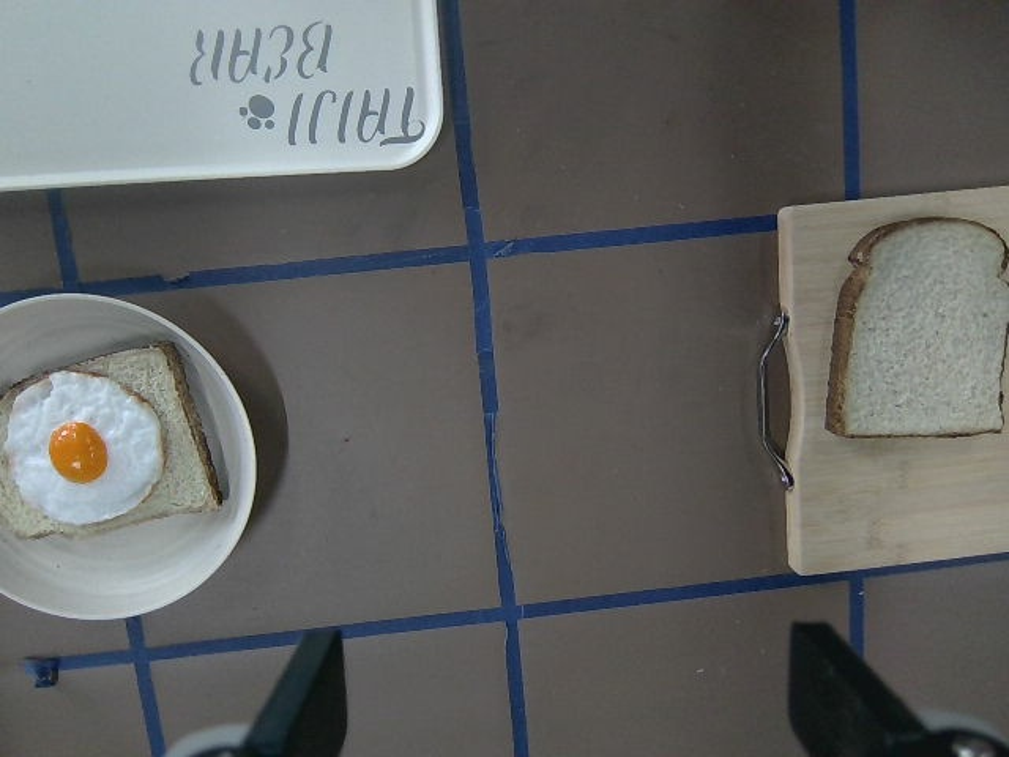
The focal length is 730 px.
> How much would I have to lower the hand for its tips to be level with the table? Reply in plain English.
The drop is 30.8 centimeters.
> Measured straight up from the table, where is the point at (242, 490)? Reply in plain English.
Its height is 2.1 centimeters.
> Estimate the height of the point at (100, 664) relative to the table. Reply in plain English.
Its height is 0.0 centimeters.
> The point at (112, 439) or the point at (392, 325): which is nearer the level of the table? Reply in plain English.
It's the point at (392, 325).
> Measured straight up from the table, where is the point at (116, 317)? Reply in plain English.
It's 1.7 centimeters up.
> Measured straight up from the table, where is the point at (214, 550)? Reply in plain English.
It's 1.9 centimeters up.
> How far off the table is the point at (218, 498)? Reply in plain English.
Its height is 1.5 centimeters.
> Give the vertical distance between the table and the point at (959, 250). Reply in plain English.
It's 2.6 centimeters up.
